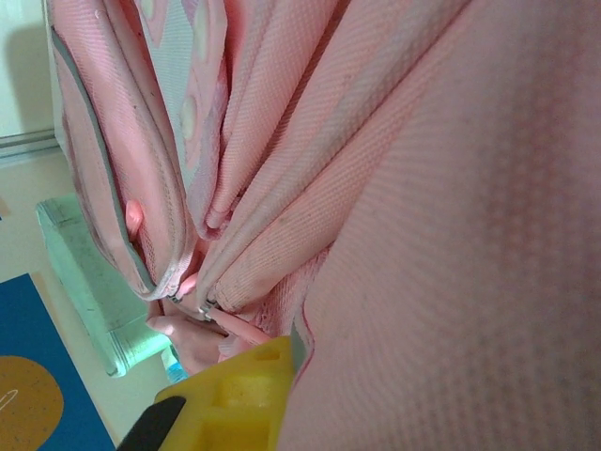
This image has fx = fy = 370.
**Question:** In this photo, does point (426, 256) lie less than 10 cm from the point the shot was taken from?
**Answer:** Yes

